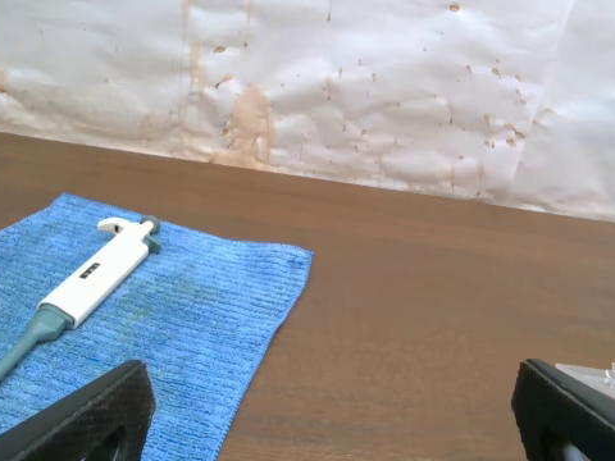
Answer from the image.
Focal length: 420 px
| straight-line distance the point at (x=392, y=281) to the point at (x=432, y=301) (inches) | 1.7 |
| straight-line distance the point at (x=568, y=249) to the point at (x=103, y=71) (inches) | 26.2 |
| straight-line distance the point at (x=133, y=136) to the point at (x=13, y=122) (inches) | 7.1 |
